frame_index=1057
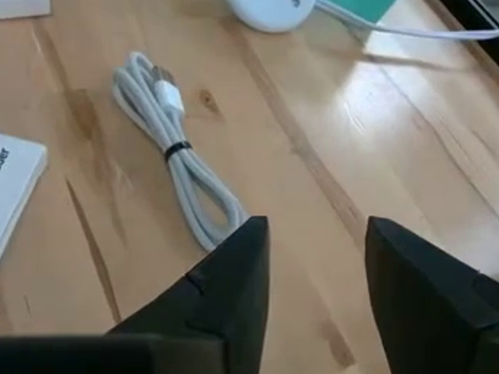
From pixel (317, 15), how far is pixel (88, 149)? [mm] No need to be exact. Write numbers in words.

two hundred eight millimetres

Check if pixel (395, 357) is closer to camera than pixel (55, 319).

yes

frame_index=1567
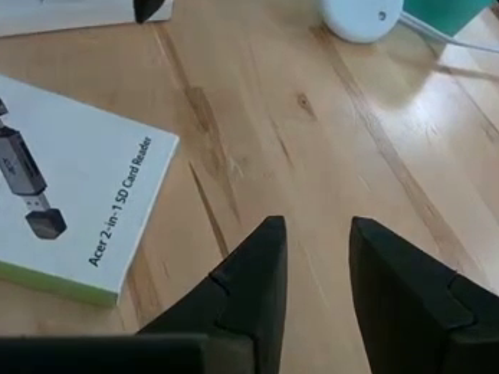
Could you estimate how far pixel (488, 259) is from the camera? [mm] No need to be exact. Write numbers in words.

two hundred sixty-five millimetres

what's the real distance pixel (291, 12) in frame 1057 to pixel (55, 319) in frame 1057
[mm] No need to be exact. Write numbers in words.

two hundred thirty-two millimetres

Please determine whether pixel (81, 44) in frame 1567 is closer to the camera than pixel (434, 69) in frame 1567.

yes

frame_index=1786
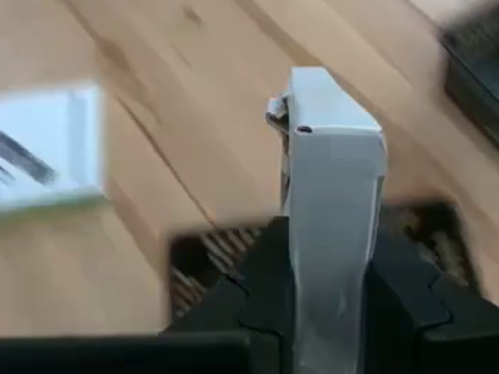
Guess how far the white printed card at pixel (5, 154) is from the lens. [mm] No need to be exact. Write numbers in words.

three hundred twelve millimetres

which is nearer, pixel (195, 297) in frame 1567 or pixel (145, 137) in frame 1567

pixel (195, 297) in frame 1567

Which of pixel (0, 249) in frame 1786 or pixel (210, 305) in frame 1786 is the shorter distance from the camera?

pixel (210, 305) in frame 1786

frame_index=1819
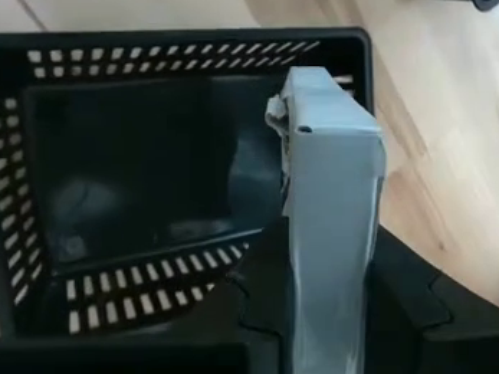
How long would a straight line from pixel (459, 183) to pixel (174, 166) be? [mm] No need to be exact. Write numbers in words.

one hundred ninety millimetres

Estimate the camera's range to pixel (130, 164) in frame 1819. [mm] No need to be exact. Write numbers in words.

two hundred twenty-two millimetres

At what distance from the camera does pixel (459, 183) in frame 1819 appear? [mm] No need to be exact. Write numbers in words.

three hundred three millimetres

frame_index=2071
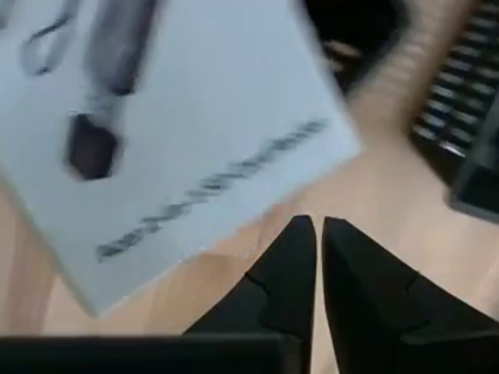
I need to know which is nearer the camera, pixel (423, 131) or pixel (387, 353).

pixel (387, 353)

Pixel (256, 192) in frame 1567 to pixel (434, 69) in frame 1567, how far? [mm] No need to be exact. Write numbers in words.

one hundred ninety-seven millimetres

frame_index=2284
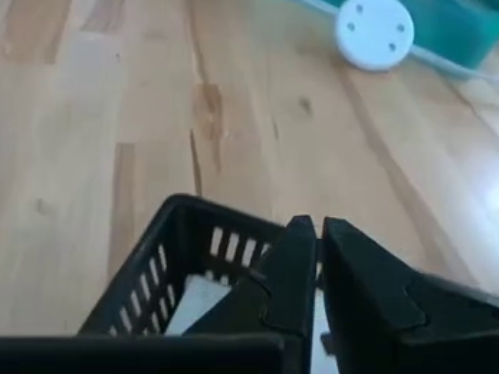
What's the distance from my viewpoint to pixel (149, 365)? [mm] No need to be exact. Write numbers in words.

thirty-seven millimetres

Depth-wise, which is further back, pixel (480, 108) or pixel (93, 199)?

pixel (480, 108)

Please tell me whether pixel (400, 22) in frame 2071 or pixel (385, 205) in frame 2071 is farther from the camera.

pixel (385, 205) in frame 2071

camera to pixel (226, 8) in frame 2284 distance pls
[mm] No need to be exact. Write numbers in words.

four hundred twenty-five millimetres

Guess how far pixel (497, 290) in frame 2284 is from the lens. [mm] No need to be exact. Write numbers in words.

two hundred forty-three millimetres

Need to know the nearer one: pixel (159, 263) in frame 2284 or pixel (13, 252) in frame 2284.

pixel (159, 263) in frame 2284

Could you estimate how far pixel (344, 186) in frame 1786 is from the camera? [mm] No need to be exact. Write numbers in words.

seventy-six millimetres

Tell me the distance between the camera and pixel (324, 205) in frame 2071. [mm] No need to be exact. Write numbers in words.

two hundred thirty-four millimetres

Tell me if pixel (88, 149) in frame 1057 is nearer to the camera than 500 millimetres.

yes

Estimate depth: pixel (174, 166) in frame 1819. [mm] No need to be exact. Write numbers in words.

two hundred twenty-nine millimetres

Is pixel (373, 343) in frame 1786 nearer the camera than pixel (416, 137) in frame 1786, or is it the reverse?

pixel (373, 343) in frame 1786

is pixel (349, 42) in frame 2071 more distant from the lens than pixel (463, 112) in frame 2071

no

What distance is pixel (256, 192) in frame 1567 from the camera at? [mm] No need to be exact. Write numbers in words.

two hundred forty-six millimetres

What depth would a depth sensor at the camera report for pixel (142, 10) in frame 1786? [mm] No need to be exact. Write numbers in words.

three hundred seventy millimetres

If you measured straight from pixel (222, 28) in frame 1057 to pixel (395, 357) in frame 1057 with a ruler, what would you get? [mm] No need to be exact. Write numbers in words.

two hundred fifty-nine millimetres

